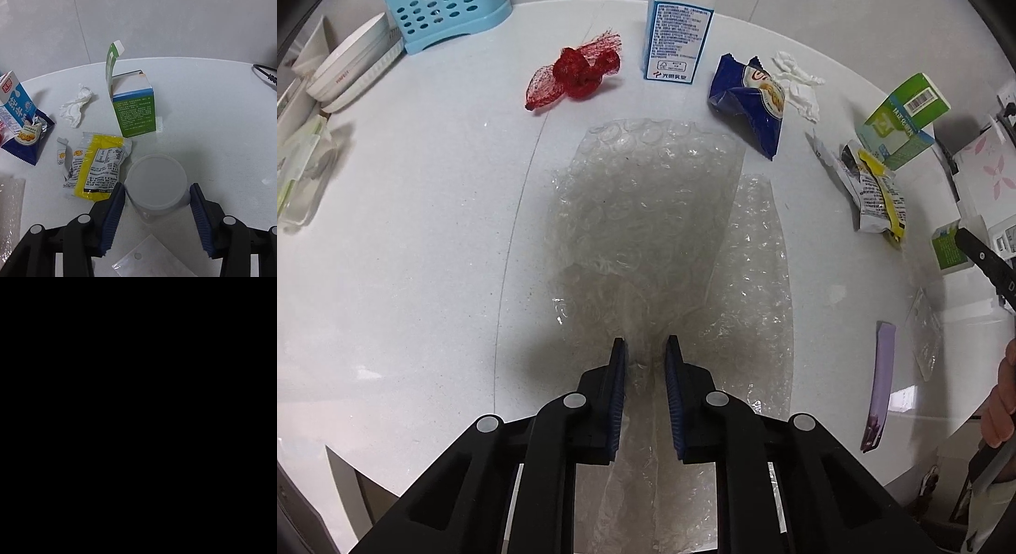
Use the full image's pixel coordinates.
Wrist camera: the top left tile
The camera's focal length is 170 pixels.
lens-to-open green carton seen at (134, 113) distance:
0.20 m
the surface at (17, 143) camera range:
0.22 m
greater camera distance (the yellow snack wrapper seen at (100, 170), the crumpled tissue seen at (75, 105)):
the crumpled tissue
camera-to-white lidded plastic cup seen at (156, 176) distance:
0.10 m
